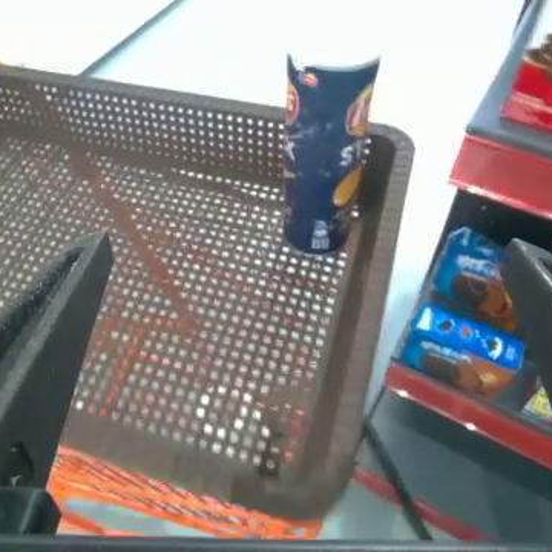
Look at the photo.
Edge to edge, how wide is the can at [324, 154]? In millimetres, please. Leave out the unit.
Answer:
64
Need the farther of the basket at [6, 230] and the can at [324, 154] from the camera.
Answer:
basket
